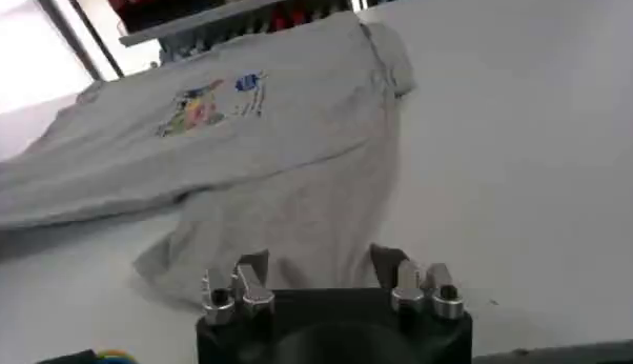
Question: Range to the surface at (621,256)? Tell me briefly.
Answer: The depth at the surface at (621,256) is 19.9 centimeters.

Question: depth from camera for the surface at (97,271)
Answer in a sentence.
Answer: The distance between the camera and the surface at (97,271) comes out to 30.4 centimeters.

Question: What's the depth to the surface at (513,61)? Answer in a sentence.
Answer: The camera is separated from the surface at (513,61) by 37.1 centimeters.

